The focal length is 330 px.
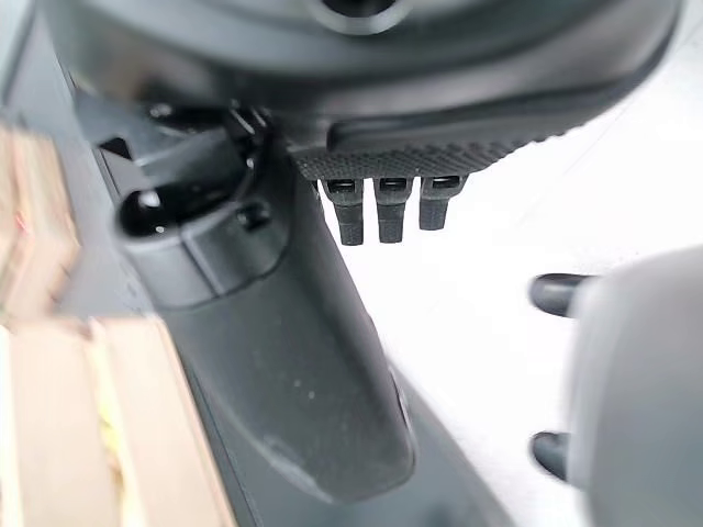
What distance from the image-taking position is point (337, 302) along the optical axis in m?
0.074

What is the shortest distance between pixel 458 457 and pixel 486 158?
24.31 inches

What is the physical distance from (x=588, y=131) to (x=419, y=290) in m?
0.371

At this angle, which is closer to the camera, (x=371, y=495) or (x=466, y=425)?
(x=371, y=495)

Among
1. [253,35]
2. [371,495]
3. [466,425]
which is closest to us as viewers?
[253,35]

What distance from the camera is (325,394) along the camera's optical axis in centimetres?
7.7

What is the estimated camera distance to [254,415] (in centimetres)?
7.3

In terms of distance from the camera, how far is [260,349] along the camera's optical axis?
0.216 ft

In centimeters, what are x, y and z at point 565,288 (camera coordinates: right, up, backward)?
(33.8, -2.4, -51.0)

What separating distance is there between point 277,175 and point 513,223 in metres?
0.587

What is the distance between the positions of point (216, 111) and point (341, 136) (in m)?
0.022

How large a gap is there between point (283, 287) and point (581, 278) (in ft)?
1.888

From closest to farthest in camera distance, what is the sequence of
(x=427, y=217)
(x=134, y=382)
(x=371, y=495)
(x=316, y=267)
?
(x=316, y=267) → (x=371, y=495) → (x=427, y=217) → (x=134, y=382)

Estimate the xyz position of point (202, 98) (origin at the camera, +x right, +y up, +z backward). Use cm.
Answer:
(-2.3, 2.7, -5.1)

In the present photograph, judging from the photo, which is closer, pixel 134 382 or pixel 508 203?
pixel 134 382

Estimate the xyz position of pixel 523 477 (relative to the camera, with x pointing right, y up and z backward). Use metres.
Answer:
(0.275, -0.319, -0.510)

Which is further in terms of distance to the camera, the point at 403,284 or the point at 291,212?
the point at 403,284

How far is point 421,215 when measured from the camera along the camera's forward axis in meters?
0.151

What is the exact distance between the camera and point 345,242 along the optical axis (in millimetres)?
166

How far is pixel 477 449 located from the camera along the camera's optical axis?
549 millimetres

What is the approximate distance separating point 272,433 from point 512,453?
0.582 meters

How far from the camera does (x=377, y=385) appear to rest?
8.8cm

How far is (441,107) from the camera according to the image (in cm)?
5.5
